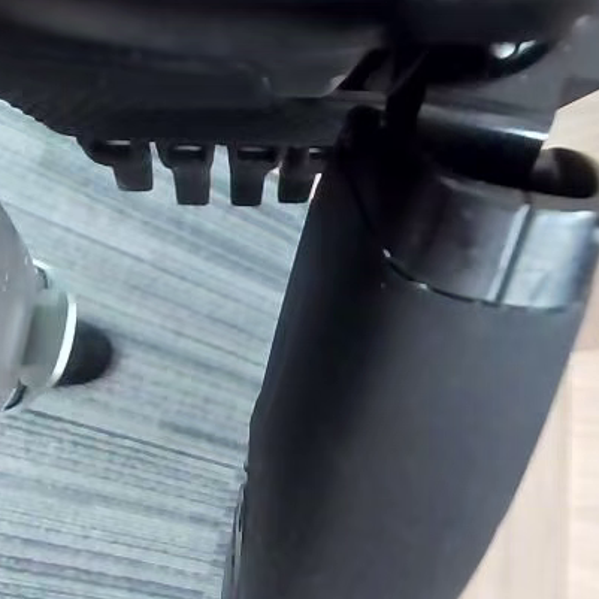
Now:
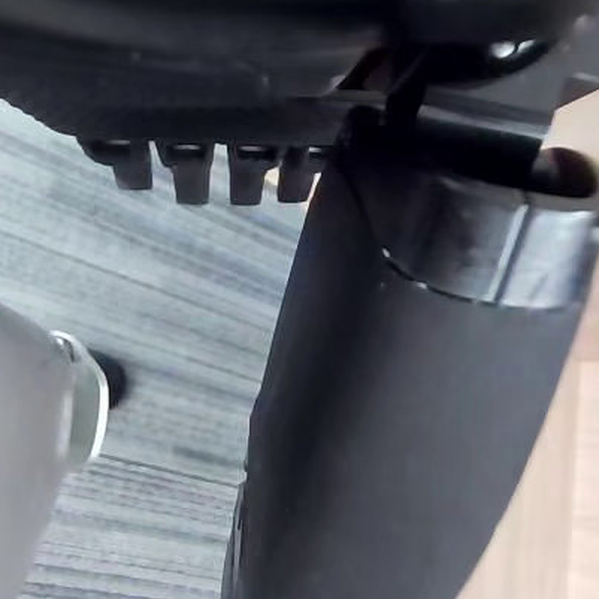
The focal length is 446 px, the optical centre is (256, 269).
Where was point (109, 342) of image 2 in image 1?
[95, 312]
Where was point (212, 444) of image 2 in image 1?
[200, 420]
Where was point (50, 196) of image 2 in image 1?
[40, 164]
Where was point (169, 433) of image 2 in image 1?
[156, 407]
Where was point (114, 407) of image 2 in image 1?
[98, 377]
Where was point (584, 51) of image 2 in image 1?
on the gripper
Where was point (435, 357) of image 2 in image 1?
on the gripper
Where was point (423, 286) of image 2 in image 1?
on the gripper
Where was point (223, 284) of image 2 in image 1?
[213, 261]
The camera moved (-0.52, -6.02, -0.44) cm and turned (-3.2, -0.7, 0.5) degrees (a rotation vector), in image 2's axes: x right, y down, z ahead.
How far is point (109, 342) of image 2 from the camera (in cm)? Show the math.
Same point in image 1: (95, 312)
Lens distortion: small
Without the rotation = (95, 312) rotated by (3.2, 0.7, -0.5) degrees = (102, 288)
Shift in y = 288 − 342 = -54 px
Pixels from centre = 288 − 269 = 19 px
Depth = (focal length × move down − pixels from centre × move ahead) ÷ shift = (446 × (-6.02) − 19 × (-0.44)) ÷ (-54) = (-2684.92 − (-8.36)) ÷ (-54) = -2676.56 ÷ (-54) = 49.6 cm
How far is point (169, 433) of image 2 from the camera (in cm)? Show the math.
Same point in image 1: (156, 407)
Lens distortion: small
Without the rotation = (156, 407) rotated by (3.2, 0.7, -0.5) degrees = (164, 381)
Shift in y = 381 − 433 = -52 px
Pixels from centre = 381 − 269 = 112 px
Depth = (focal length × move down − pixels from centre × move ahead) ÷ shift = (446 × (-6.02) − 112 × (-0.44)) ÷ (-52) = (-2684.92 − (-49.28)) ÷ (-52) = -2635.64 ÷ (-52) = 50.7 cm
